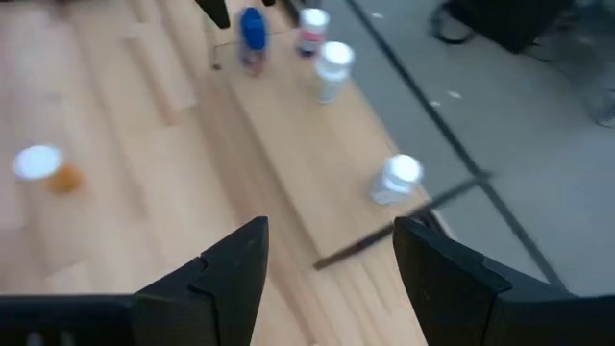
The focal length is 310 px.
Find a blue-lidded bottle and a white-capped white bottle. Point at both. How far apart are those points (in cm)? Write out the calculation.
Blue-lidded bottle: pixel (253, 29), depth ≈ 44.9 cm
White-capped white bottle: pixel (398, 178), depth ≈ 40.7 cm
Difference across the image ≈ 29.1 cm
Depth difference = 44.9 − 40.7 = 4.2 cm
Total distance = √(difference across the image² + depth difference²) = √(29.1² + 4.2²) = 29.4 cm
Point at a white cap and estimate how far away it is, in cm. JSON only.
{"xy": [36, 163], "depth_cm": 38.1}
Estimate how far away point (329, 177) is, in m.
0.48
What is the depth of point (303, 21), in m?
0.51
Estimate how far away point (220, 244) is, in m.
0.08
